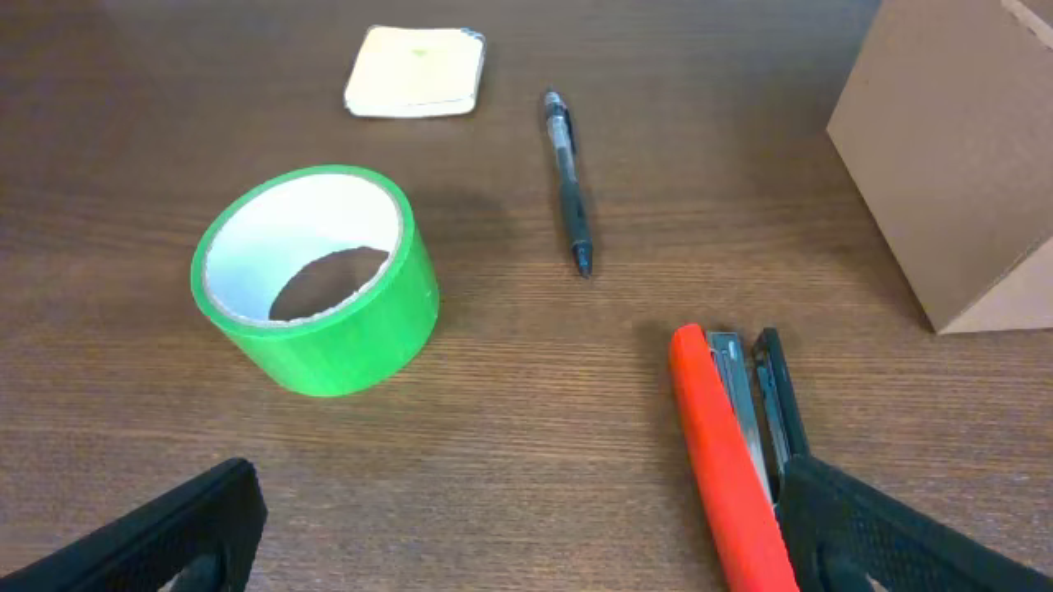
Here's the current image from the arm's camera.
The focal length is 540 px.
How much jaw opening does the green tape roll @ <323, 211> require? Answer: Approximately 8 cm
